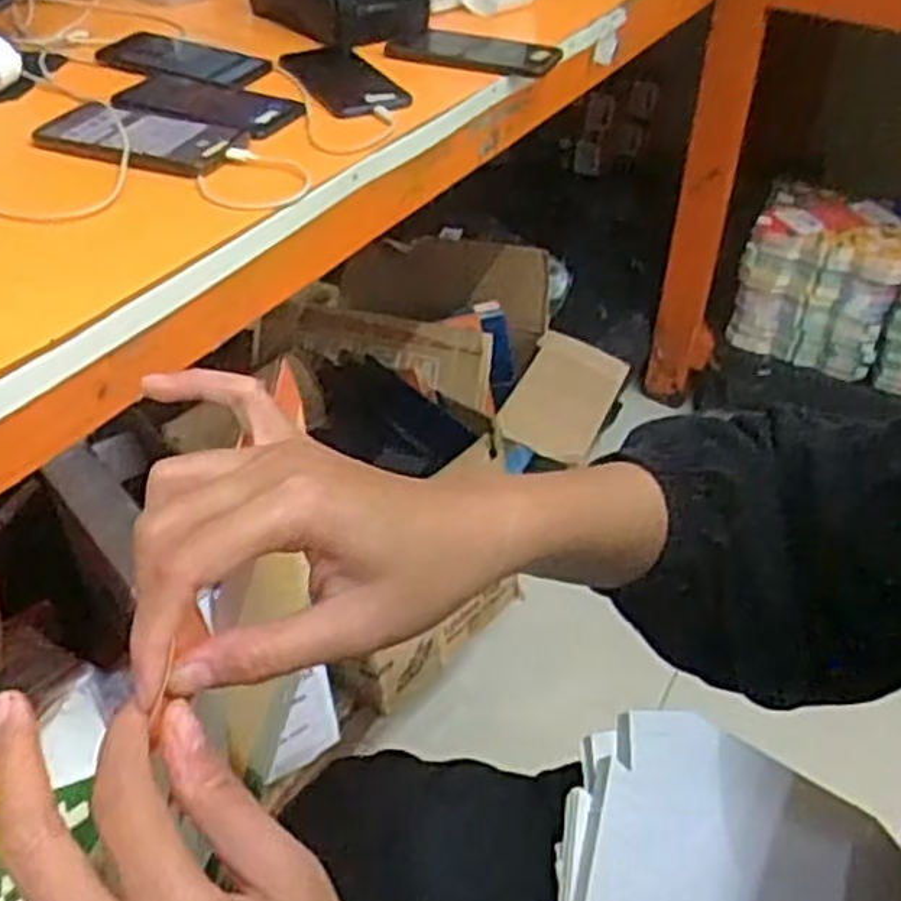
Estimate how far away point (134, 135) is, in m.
0.797
